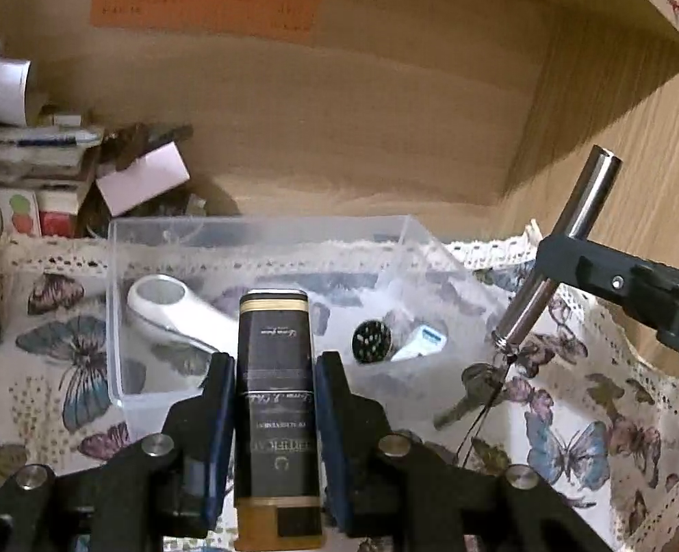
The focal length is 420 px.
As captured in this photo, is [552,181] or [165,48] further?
[552,181]

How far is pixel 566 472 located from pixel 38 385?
0.379 meters

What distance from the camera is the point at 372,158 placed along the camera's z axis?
0.456 metres

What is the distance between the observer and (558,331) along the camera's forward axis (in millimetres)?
422

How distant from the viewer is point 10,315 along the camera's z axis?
240 mm

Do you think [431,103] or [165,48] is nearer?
[165,48]

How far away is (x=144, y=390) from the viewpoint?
0.239 meters

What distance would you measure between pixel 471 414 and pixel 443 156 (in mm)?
315

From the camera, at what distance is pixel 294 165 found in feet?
1.394

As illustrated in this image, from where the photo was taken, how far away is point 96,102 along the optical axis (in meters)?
0.305

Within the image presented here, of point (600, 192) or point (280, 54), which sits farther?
point (280, 54)

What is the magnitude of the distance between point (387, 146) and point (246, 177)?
161 mm

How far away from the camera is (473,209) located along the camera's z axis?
562 mm

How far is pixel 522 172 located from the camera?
518 millimetres

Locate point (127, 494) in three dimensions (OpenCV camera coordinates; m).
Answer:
(-0.036, 0.039, 0.060)

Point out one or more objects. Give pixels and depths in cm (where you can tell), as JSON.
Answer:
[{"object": "tube", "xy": [588, 192], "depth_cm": 15.1}, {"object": "clear plastic box", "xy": [278, 234]}]

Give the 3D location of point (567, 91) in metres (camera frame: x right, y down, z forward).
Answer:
(0.291, -0.220, 0.430)

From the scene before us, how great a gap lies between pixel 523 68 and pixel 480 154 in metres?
0.129
